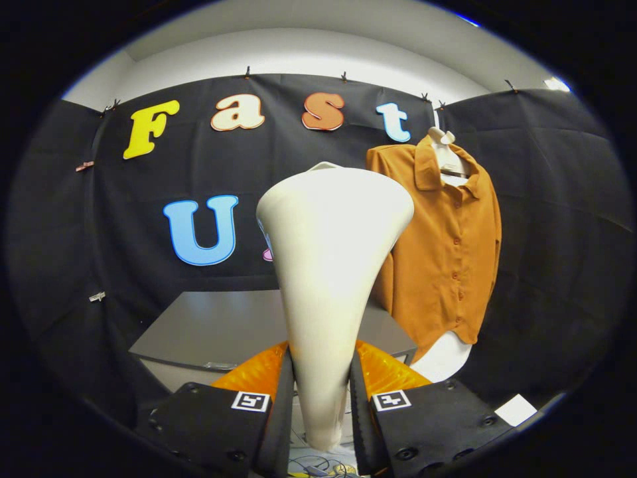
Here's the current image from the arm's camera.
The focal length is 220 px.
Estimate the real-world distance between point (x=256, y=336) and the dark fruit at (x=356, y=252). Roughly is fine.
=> not in frame
Depth reading at the grey flat tabletop at (x=205, y=328)? Roughly is fine.
=> 0.37 meters
